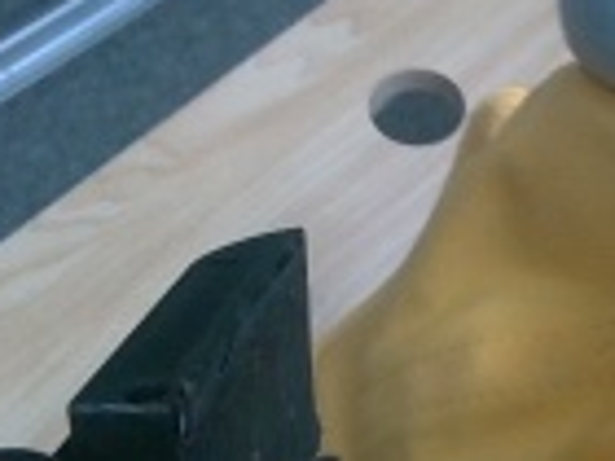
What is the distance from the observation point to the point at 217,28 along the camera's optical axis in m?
1.363

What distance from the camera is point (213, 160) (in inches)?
19.59

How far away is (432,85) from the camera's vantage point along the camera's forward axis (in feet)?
1.671

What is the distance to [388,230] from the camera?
0.468 metres

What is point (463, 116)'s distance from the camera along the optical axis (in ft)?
1.632

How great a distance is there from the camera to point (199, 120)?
0.511m

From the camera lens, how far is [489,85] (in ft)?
1.656

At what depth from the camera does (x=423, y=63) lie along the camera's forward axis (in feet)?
1.693

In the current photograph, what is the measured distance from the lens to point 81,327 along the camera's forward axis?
0.459 m

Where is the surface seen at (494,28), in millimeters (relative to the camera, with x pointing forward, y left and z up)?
(524, -104, 112)

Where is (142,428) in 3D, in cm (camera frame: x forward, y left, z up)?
(7.2, 1.2, -1.4)
